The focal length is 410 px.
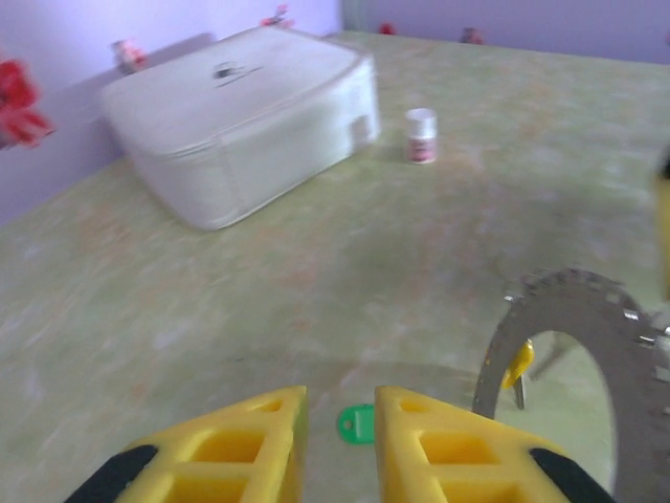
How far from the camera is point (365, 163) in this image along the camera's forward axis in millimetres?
451

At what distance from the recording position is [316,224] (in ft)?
1.276

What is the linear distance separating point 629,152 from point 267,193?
0.360m

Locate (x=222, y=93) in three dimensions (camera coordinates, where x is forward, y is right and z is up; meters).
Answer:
(0.408, -0.112, 0.156)

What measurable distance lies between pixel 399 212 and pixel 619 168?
0.702 ft

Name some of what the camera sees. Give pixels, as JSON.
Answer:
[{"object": "small yellow-headed key", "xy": [520, 362]}]

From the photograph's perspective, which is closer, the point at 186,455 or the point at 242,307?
the point at 186,455

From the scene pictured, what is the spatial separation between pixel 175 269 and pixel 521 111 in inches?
16.69

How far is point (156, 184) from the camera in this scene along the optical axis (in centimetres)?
41.5

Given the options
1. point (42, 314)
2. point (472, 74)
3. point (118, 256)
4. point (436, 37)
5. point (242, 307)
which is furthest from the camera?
point (436, 37)

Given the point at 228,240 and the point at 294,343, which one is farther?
the point at 228,240

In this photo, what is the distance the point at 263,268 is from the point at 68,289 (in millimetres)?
183

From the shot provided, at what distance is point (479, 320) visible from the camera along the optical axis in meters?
0.291

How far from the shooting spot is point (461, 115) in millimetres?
496

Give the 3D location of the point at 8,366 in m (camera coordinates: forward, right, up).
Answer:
(0.320, -0.256, -0.090)

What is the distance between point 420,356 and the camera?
27.8 cm

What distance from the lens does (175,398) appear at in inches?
11.05

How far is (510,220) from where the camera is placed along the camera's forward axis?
0.357 metres
